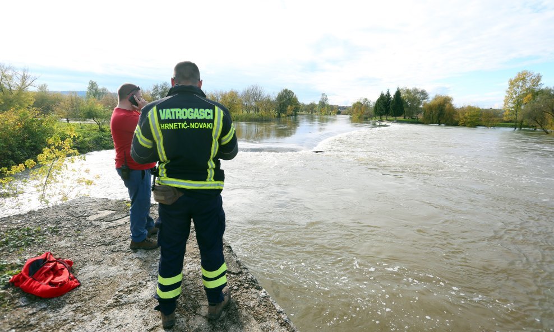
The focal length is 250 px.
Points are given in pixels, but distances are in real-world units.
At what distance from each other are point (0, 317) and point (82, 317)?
676 millimetres

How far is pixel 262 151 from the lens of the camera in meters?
16.5

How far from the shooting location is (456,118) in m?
56.1

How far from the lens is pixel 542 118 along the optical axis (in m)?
33.4

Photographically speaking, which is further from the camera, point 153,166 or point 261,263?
point 261,263

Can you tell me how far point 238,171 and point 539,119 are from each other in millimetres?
44573

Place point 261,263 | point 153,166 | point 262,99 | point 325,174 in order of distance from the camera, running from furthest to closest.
point 262,99 > point 325,174 > point 261,263 > point 153,166

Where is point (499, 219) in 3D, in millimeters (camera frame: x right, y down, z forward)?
(5731, 1388, 6332)

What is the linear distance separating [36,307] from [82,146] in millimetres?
15775

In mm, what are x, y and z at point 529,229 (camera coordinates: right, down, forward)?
(6016, 1512, 5863)

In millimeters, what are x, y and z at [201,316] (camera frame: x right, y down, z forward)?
(-726, 1435, 2346)

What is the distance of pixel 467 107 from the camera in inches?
2180

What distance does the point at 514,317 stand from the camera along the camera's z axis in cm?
327

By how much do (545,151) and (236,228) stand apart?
82.3ft

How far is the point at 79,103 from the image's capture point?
2930 centimetres

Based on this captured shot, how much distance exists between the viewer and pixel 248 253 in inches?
182

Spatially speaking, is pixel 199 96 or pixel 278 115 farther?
pixel 278 115

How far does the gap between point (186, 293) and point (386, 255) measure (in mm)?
3624

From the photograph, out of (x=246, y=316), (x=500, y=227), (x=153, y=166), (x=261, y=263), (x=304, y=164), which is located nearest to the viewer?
(x=246, y=316)

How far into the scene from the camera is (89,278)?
2836mm

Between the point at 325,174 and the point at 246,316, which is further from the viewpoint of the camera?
the point at 325,174

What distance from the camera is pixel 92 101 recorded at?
23219 mm

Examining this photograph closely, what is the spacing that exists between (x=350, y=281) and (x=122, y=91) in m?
4.29
